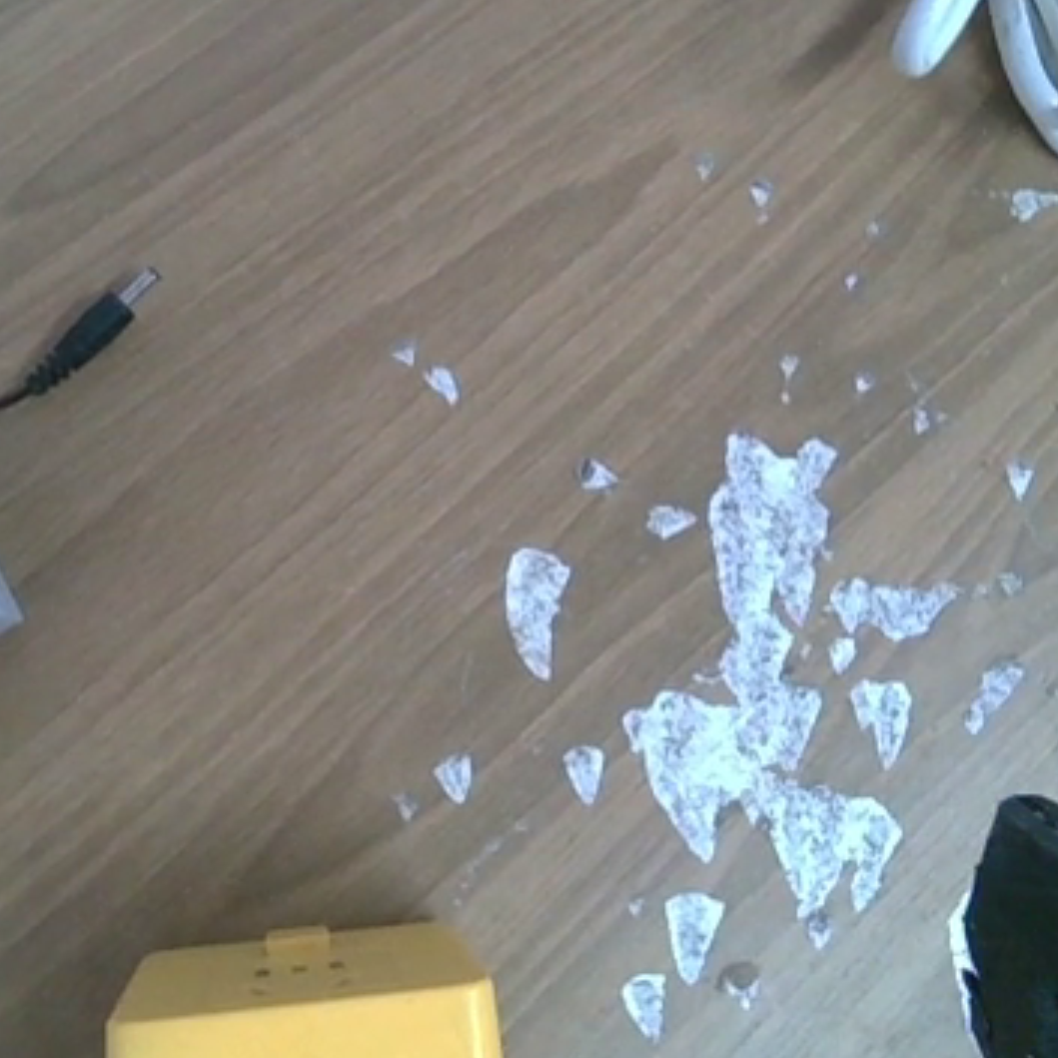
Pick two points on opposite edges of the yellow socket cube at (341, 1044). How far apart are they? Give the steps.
Real size ≈ 5.9 cm
Opposite edges: (106, 1044), (502, 1044)
Apparent size = 502 − 106 = 396 px
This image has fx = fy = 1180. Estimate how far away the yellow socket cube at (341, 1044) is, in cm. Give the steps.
Distance = focal length × real size / apparent size = 1180 × 5.9 / 396 = 17.6 cm
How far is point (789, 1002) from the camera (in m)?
0.238
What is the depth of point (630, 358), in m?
0.266
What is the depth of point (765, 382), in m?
0.269
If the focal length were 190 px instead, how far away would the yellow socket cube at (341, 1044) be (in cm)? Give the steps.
Distance = focal length × real size / apparent size = 190 × 5.9 / 396 = 2.8 cm
